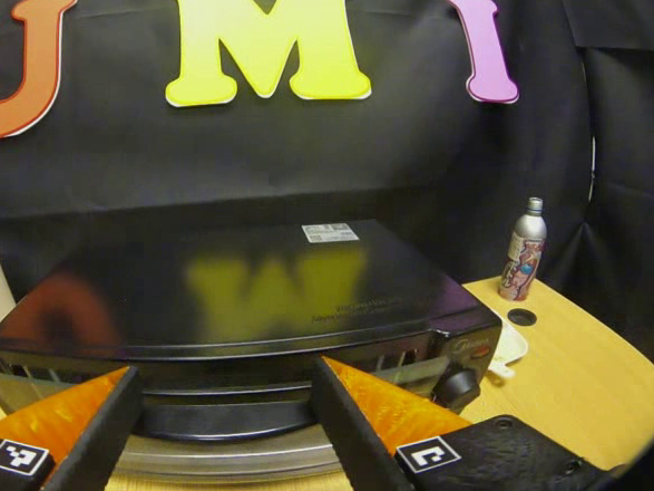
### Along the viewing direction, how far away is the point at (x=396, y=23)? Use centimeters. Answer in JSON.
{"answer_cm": 52.7}

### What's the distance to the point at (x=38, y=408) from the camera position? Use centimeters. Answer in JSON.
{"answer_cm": 7.9}

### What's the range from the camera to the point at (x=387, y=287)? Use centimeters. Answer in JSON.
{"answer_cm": 22.7}

